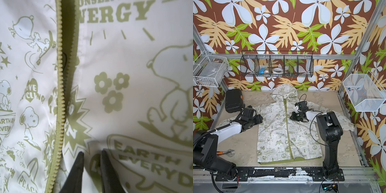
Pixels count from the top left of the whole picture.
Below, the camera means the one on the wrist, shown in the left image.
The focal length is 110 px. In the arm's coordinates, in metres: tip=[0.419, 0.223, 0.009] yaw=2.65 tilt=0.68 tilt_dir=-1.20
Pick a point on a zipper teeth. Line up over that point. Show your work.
Zipper teeth: at (60, 83)
Spot straight below the gripper: (91, 158)
Gap right in the picture ≈ -0.026 m
Gap up in the picture ≈ 0.061 m
Picture right, in the arm's axes = (cos(yaw), sin(yaw)) = (cos(2.65), sin(2.65)) = (-0.882, 0.472)
Picture up, in the arm's axes = (-sin(yaw), cos(yaw)) = (-0.472, -0.882)
Move = gap right · picture right + gap up · picture up = -0.026 · (-0.882, 0.472) + 0.061 · (-0.472, -0.882) = (-0.006, -0.066) m
New position = tip + move = (0.419, 0.223) + (-0.006, -0.066) = (0.413, 0.157) m
Distance to move = √((-0.006)² + (-0.066)²) = 0.066 m
Lined up to begin with (within 0.02 m)? 0.066 ≥ 0.02, so no
